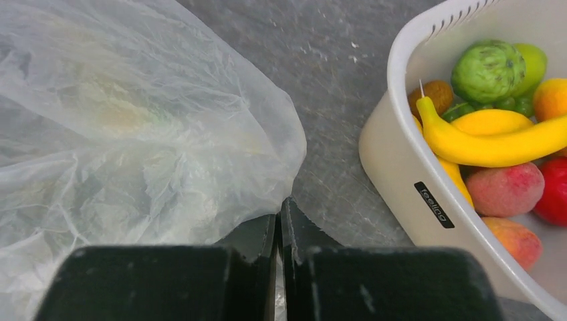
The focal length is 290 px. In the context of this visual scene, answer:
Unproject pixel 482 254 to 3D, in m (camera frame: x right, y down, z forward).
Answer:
(0.144, 0.067, 0.206)

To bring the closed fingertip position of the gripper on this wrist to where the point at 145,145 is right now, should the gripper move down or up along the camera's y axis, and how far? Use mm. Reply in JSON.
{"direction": "up", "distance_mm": 27}

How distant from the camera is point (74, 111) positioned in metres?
0.177

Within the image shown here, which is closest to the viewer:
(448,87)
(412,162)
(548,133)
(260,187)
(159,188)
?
(260,187)

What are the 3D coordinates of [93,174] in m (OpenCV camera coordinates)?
(-0.116, 0.008, 0.177)

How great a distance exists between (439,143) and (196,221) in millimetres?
253

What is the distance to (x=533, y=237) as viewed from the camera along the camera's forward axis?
0.281 m

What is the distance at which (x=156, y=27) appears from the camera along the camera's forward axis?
0.573 ft

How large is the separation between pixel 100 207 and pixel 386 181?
0.252 meters

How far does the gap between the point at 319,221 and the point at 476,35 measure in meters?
0.276

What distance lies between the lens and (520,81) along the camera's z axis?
326 millimetres

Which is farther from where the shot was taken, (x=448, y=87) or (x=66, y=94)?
(x=448, y=87)

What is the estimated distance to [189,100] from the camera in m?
0.171

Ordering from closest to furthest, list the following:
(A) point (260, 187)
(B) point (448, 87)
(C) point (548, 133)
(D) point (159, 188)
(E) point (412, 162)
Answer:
1. (A) point (260, 187)
2. (D) point (159, 188)
3. (E) point (412, 162)
4. (C) point (548, 133)
5. (B) point (448, 87)

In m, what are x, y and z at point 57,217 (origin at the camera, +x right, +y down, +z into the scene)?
(-0.140, 0.034, 0.177)

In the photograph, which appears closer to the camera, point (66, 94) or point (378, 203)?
point (66, 94)

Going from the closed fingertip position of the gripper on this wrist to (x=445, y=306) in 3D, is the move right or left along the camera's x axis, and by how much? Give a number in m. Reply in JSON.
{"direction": "right", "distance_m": 0.018}

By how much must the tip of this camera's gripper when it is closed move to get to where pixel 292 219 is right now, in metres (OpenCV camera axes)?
(0.005, 0.003, -0.051)

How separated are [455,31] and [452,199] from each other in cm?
18.0

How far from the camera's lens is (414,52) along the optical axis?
252 mm

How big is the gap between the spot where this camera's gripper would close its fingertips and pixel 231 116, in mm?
53

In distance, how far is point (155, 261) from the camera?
3.2 cm

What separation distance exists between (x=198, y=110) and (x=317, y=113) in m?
0.225

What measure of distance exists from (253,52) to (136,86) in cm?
24.2

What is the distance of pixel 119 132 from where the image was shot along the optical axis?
176 millimetres

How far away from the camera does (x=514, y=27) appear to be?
349 millimetres

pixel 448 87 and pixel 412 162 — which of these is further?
pixel 448 87
